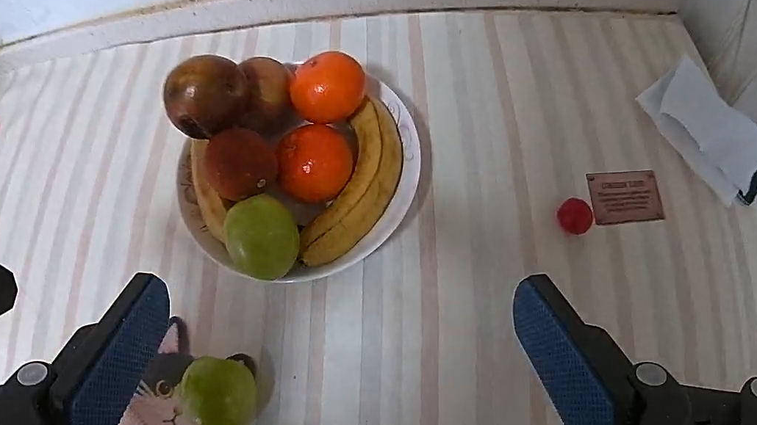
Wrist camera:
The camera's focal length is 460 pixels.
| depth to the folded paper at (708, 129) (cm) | 33 |
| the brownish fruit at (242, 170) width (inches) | 2 |
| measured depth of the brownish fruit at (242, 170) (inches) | 12 |
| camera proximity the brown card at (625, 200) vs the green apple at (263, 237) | green apple |
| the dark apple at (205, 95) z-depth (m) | 0.32 |
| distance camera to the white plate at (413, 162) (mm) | 358 |
